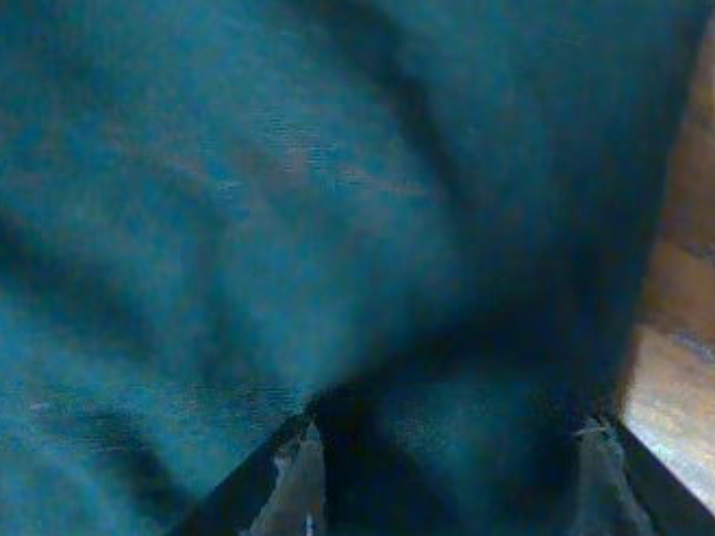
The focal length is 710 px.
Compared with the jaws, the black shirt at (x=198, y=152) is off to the left.
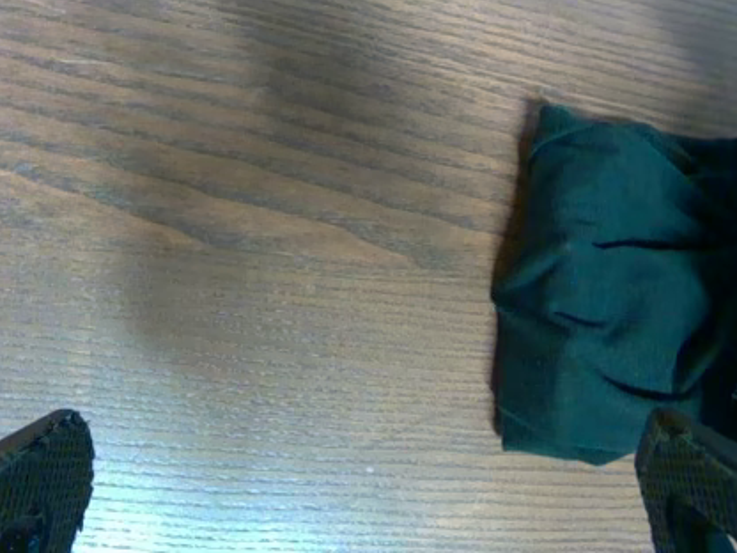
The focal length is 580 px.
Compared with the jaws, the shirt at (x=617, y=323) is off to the right.
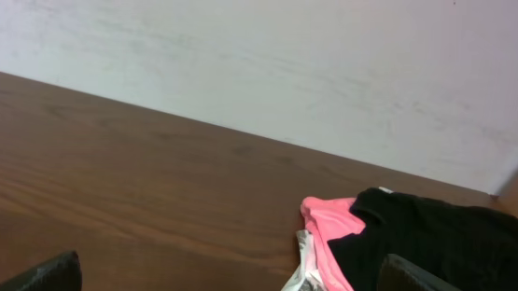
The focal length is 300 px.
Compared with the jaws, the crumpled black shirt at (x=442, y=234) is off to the right.
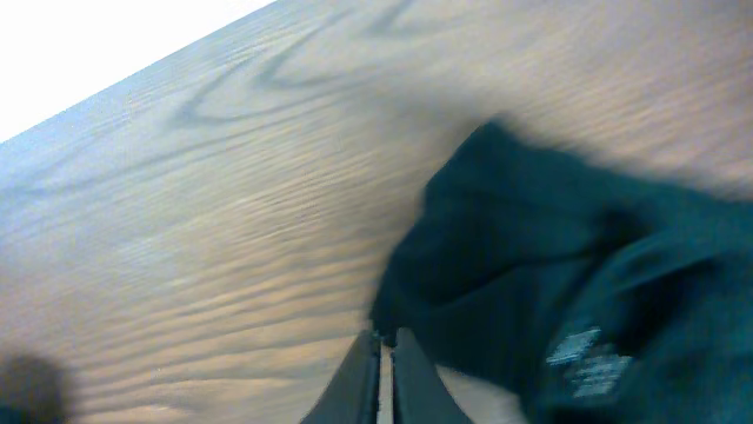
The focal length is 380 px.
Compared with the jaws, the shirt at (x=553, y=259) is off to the right.
